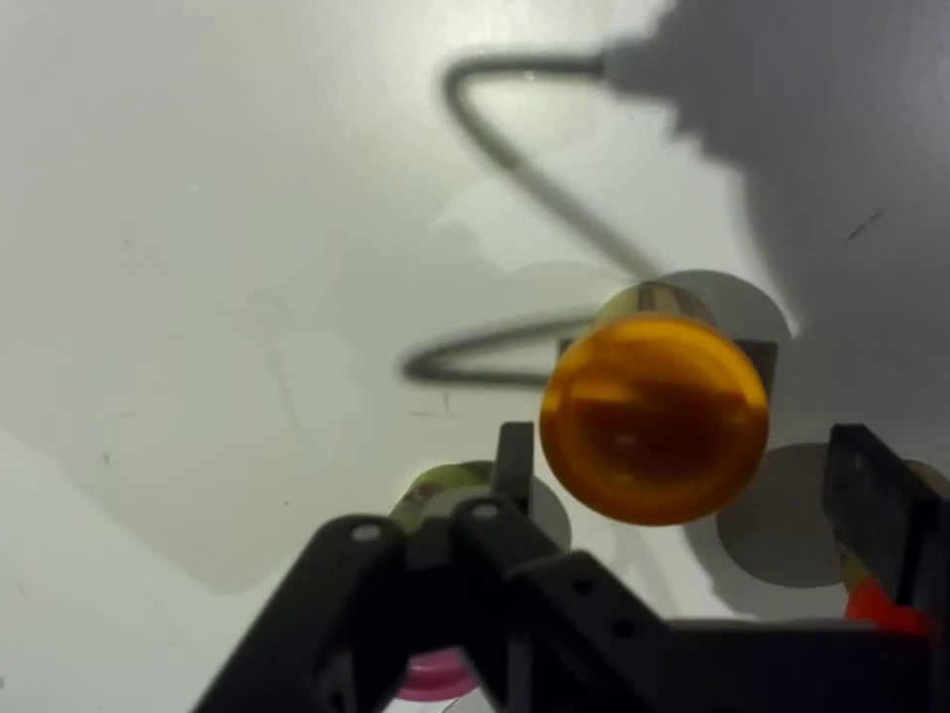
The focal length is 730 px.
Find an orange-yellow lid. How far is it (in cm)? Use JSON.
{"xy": [654, 397], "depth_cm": 15.7}
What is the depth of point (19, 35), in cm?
20.3
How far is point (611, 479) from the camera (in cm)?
16.5
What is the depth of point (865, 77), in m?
0.18
